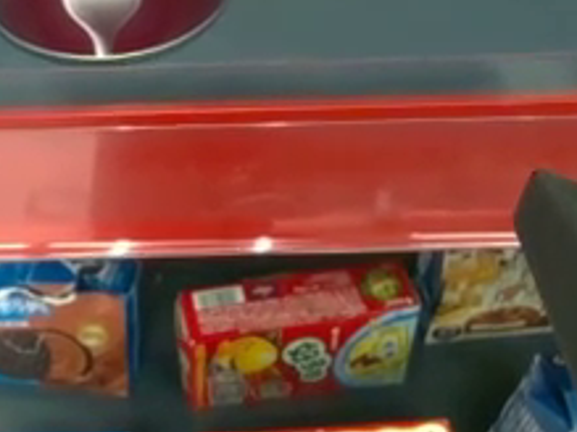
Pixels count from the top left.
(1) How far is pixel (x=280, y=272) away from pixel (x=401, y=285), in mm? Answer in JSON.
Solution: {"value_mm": 78}
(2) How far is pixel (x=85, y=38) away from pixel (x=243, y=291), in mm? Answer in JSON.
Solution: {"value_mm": 367}
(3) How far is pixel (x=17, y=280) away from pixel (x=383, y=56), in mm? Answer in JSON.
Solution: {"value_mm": 367}
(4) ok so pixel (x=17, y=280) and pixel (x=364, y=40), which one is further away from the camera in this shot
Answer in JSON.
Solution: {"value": "pixel (x=17, y=280)"}
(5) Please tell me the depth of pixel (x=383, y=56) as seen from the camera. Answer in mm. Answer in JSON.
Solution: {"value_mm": 219}
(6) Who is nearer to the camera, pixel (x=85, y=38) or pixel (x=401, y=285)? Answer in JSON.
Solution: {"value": "pixel (x=85, y=38)"}
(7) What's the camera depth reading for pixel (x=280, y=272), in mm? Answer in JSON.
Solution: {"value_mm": 588}
